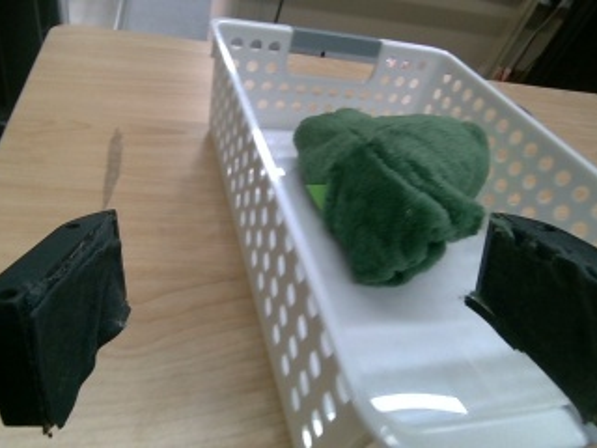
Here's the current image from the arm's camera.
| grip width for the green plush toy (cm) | 10 |
